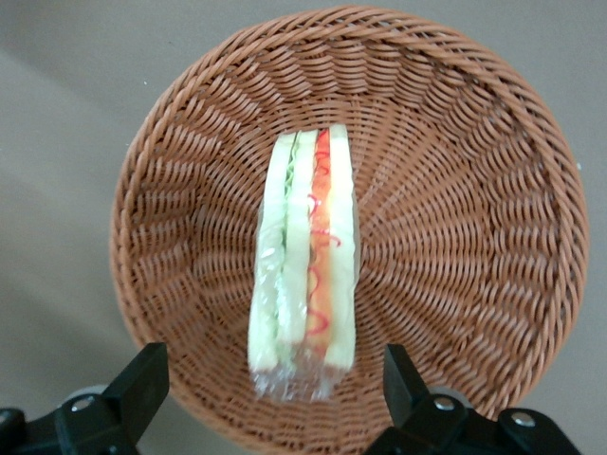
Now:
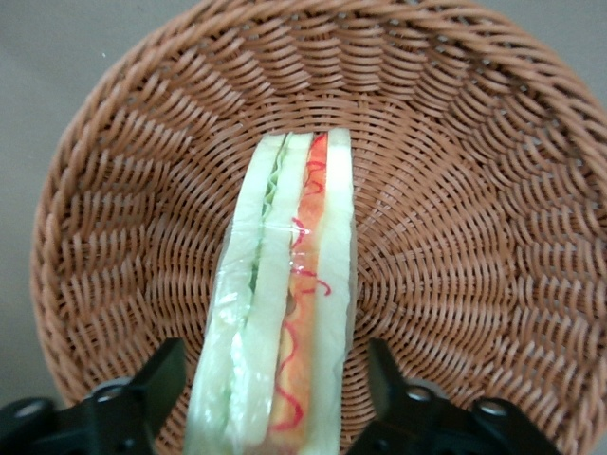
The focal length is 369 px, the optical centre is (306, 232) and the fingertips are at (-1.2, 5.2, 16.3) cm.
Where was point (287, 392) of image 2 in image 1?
[315, 310]
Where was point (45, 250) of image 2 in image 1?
[121, 237]
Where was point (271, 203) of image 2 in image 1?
[291, 185]
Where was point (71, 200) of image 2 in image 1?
[137, 198]
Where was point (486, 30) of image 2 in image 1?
[442, 41]
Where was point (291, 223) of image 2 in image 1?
[307, 198]
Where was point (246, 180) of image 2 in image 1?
[269, 170]
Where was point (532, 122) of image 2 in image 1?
[486, 106]
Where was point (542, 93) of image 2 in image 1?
[488, 84]
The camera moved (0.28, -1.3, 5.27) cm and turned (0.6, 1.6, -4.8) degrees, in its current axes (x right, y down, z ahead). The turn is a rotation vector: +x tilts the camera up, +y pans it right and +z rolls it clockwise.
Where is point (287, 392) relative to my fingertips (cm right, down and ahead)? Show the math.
In image 1: (315, 310)
Lens distortion: small
Without the rotation = (315, 310) rotated by (-0.6, -1.6, 4.8) degrees = (298, 314)
Disparity in y = 314 - 392 = -78 px
Pixels from centre = 314 - 232 = 82 px
Depth = (focal length * move down - pixels from centre * move ahead) / disparity = (369 * (-1.3) - 82 * 5.27) / (-78) = (-479.7 - 432.14) / (-78) = -911.84 / (-78) = 11.7 cm
Right of the camera = (x - centre x) * depth / focal length = (287 - 306) * 11.7 / 369 = -0.6 cm
Down from the camera = (y - centre y) * depth / focal length = (392 - 232) * 11.7 / 369 = 5.1 cm
Offset = (right, down, depth) - fingertips = (-0.6, 5.1, 11.7) - (-1.2, 5.2, 16.3) = (0.6, -0.1, -4.6) cm
Between the fingers? maybe
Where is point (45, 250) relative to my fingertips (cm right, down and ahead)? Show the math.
In image 1: (121, 237)
Lens distortion: small
Without the rotation = (121, 237) rotated by (-0.6, -1.6, 4.8) degrees = (108, 225)
Disparity in x = 108 - 45 = 63 px
Pixels from centre = 108 - 306 = -198 px
Depth = (focal length * move right - pixels from centre * move ahead) / disparity = (369 * 0.28 - (-198) * 5.27) / 63 = (103.32 - (-1043.46)) / 63 = 1146.78 / 63 = 18.2 cm
Right of the camera = (x - centre x) * depth / focal length = (45 - 306) * 18.2 / 369 = -12.9 cm
Down from the camera = (y - centre y) * depth / focal length = (250 - 232) * 18.2 / 369 = 0.9 cm
Offset = (right, down, depth) - fingertips = (-12.9, 0.9, 18.2) - (-1.2, 5.2, 16.3) = (-11.7, -4.3, 1.9) cm
Between the fingers? no
